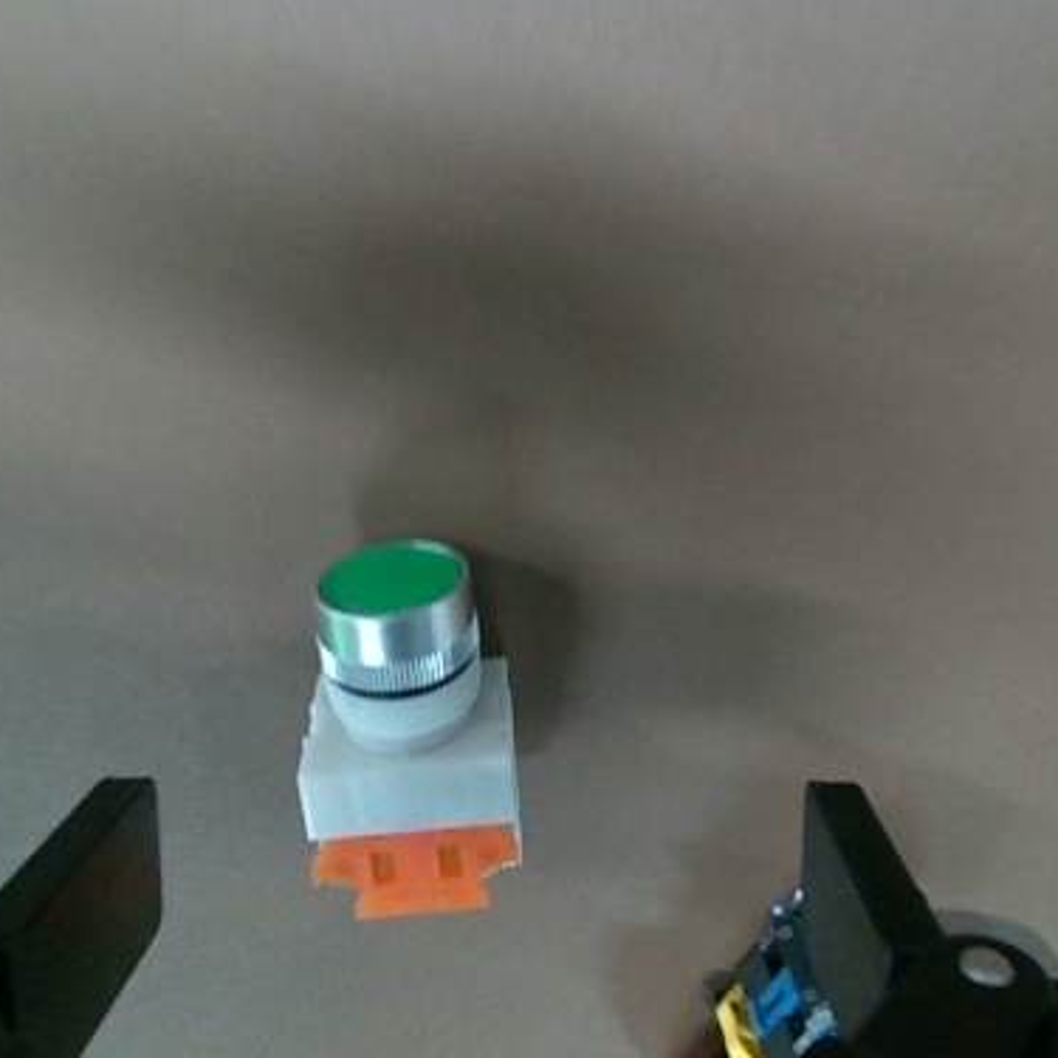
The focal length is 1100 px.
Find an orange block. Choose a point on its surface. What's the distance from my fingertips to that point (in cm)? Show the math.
Where the fingertips would meet: at (484, 806), depth ≈ 16.4 cm
Orange block: at (404, 873), depth ≈ 19.8 cm
Ahead = object depth - fingertip depth = 19.8 - 16.4 = 3.4 cm
Right of the fingertips ≈ -1.7 cm
Down from the fingertips ≈ 2.5 cm
Total distance = √(ahead² + right² + down²) = √(3.4² + (-1.7)² + 2.5²) = 4.5 cm
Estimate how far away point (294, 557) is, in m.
0.20
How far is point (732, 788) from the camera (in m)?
0.23
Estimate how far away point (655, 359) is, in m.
0.19
